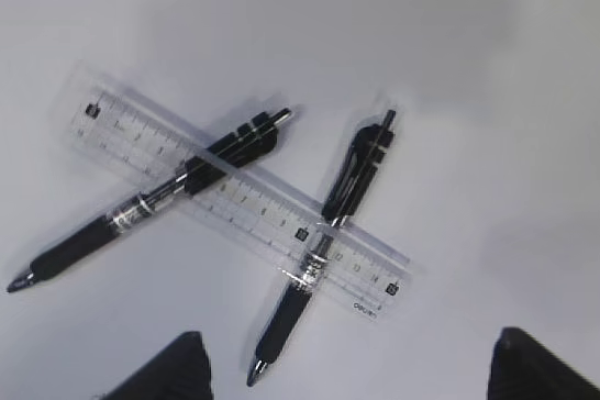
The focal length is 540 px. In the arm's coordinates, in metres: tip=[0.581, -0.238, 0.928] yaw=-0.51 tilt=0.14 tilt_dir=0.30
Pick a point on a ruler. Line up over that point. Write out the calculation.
Ruler: pixel (113, 125)
Where the gripper would land: (314, 192)
Gap right in the picture: about -0.083 m
Gap up in the picture: about 0.032 m
Picture right, in the arm's axes = (cos(yaw), sin(yaw)) = (cos(-0.51), sin(-0.51)) = (0.873, -0.488)
Picture up, in the arm's axes = (-sin(yaw), cos(yaw)) = (0.488, 0.873)
Move = gap right * picture right + gap up * picture up = -0.083 * (0.873, -0.488) + 0.032 * (0.488, 0.873) = (-0.057, 0.068) m
Target = tip + move = (0.581, -0.238) + (-0.057, 0.068) = (0.524, -0.170) m
Distance to move = sqrt((-0.057)^2 + 0.068^2) = 0.089 m
Lined up to begin with (within 0.02 m)? 0.089 >= 0.02, so no
